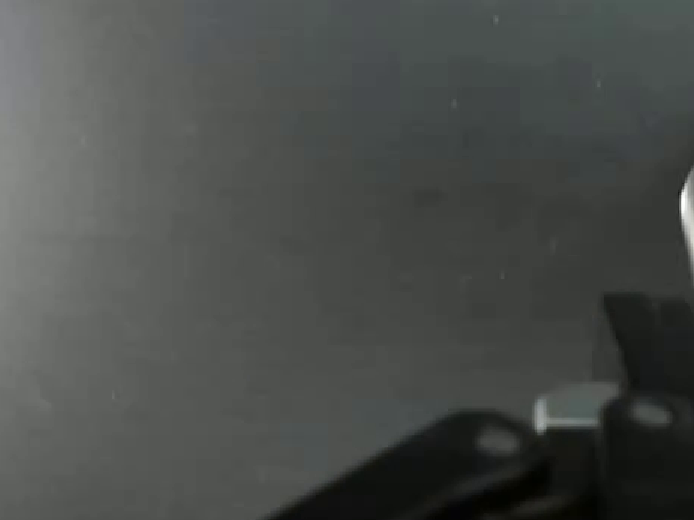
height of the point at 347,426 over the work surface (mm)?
about 0 mm
